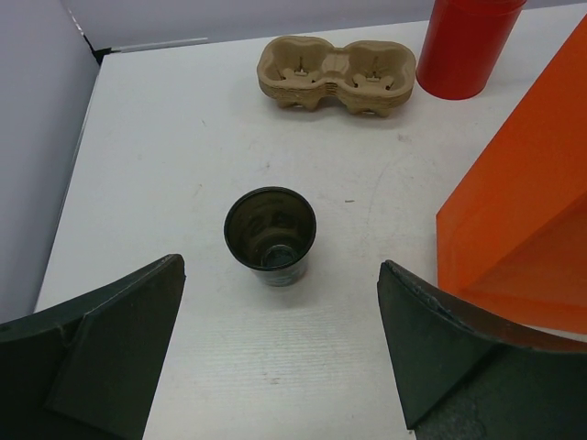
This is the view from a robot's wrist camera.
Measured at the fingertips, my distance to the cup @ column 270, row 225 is 26.6 centimeters.
